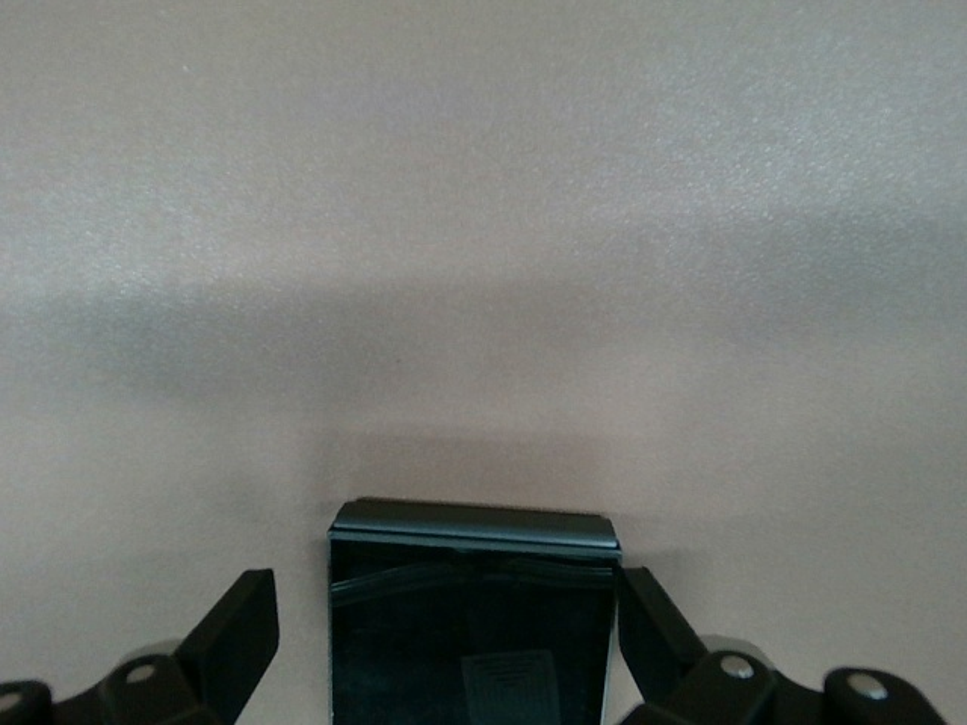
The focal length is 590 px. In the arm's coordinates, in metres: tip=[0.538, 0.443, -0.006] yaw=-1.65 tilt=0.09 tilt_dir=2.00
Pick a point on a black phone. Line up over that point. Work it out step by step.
Black phone: pixel (475, 620)
Where the gripper would land: (448, 577)
Error right in the image ~ 0.010 m
Error up in the image ~ 0.001 m
Image right, in the arm's axes = (cos(yaw), sin(yaw)) = (cos(-1.65), sin(-1.65)) = (-0.079, -0.997)
Image up, in the arm's axes = (-sin(yaw), cos(yaw)) = (0.997, -0.079)
Move = error right * image right + error up * image up = 0.010 * (-0.079, -0.997) + 0.001 * (0.997, -0.079) = (0.000, -0.010) m
Target = tip + move = (0.538, 0.443) + (0.000, -0.010) = (0.538, 0.433) m
Distance to move = sqrt(0.000**2 + (-0.010)**2) = 0.010 m
Lined up before the move (within 0.02 m)? 0.010 < 0.02, so yes
